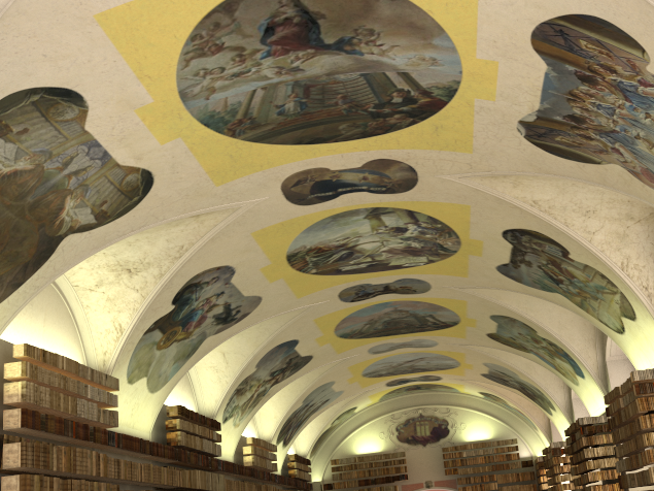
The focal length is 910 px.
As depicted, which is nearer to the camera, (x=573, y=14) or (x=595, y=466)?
(x=573, y=14)

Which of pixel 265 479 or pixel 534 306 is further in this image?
pixel 265 479

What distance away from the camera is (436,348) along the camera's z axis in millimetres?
31789

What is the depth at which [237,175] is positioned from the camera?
15059mm

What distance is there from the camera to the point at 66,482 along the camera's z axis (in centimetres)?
1480

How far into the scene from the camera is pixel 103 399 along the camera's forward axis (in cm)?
1685

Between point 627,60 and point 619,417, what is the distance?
993 cm

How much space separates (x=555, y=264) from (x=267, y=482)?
1621 centimetres

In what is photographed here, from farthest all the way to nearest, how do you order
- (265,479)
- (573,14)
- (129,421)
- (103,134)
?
(265,479) → (129,421) → (103,134) → (573,14)

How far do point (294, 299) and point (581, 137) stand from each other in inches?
435

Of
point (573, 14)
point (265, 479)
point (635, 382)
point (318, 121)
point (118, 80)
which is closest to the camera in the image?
point (573, 14)

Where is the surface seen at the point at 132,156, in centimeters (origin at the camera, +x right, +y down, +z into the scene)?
(-275, -126, 1316)

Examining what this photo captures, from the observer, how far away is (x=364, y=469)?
41664mm

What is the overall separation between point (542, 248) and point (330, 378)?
628 inches

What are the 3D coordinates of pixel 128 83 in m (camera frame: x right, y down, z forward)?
(-2.46, -2.01, 11.55)

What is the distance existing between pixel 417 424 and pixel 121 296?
87.5 ft

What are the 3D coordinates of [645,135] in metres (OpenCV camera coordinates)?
(4.19, -1.44, 11.78)

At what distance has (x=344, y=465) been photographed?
41.0 metres

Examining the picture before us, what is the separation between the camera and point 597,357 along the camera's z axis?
2430 cm

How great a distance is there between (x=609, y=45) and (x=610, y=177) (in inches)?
140

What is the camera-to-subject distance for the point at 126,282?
1735 centimetres

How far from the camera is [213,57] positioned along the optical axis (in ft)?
38.1

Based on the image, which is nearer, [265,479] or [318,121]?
[318,121]
